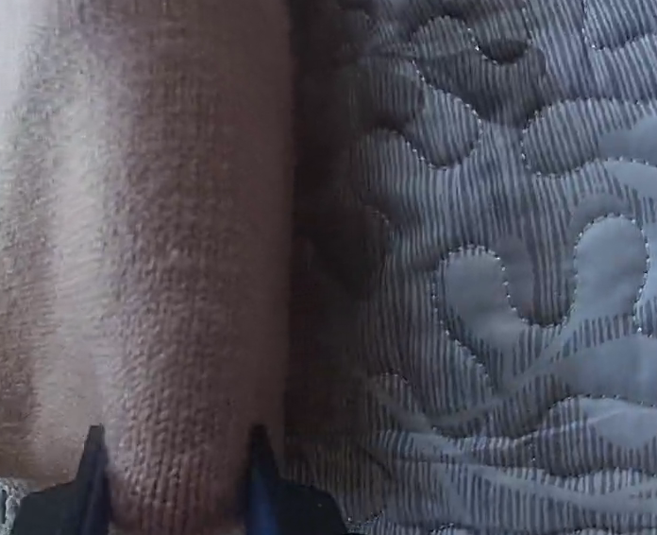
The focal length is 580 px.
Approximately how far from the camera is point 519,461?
13.3cm

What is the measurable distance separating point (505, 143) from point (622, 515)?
0.094 meters

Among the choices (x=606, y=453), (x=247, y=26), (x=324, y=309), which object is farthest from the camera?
(x=324, y=309)

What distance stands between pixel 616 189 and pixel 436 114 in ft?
0.183

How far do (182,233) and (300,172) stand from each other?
6.1 centimetres

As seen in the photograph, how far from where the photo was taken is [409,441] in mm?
151

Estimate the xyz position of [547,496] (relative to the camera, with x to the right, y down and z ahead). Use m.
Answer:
(0.056, 0.053, 0.126)

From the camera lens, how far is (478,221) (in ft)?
0.479

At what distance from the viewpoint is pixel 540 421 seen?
132 millimetres

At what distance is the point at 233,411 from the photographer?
0.122 m

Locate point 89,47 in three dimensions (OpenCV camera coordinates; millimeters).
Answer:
(-60, -59, 135)

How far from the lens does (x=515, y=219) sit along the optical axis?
0.457 ft

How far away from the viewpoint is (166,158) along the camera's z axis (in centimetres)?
13.0

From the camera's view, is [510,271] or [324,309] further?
[324,309]

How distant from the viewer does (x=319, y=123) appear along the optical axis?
179 mm

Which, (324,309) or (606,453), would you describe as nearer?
(606,453)

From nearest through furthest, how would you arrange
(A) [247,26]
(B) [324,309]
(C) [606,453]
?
(C) [606,453], (A) [247,26], (B) [324,309]

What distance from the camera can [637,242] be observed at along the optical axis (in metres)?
0.121

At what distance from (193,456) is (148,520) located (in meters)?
0.017

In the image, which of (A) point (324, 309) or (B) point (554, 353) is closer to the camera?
(B) point (554, 353)

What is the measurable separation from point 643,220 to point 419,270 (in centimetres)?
6.1

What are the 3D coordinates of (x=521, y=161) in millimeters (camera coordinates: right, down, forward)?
(50, -26, 139)

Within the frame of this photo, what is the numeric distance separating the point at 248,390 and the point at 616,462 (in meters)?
0.090
